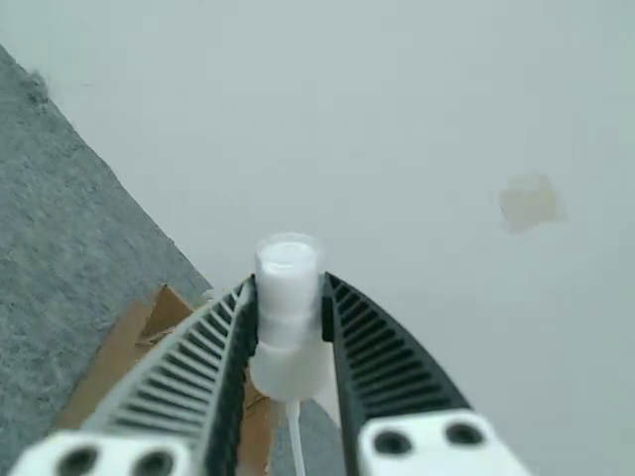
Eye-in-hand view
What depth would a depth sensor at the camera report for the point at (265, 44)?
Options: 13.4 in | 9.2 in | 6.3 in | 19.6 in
19.6 in
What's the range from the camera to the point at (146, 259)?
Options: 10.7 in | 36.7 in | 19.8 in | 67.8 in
19.8 in
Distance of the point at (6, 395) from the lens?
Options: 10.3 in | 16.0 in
10.3 in
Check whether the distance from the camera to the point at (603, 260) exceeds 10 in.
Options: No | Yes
Yes
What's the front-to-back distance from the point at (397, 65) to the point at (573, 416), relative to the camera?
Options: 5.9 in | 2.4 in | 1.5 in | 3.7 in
5.9 in
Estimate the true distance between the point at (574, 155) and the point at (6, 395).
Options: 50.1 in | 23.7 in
23.7 in
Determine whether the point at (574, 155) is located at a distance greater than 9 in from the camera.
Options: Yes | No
Yes
